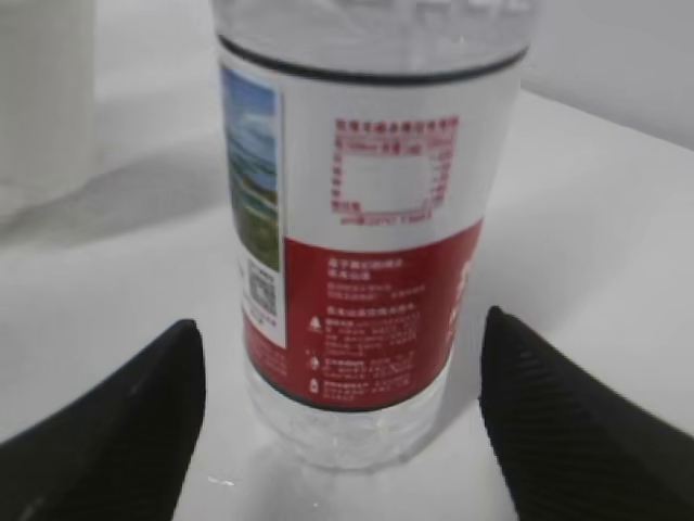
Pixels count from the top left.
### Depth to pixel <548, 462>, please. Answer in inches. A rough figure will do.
4

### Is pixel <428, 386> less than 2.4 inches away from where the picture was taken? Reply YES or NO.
NO

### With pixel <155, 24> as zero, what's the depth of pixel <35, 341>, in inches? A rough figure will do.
-12

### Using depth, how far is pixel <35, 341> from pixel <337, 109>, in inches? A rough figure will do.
7

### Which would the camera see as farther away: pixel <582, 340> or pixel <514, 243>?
pixel <514, 243>

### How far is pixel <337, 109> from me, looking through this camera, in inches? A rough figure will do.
4

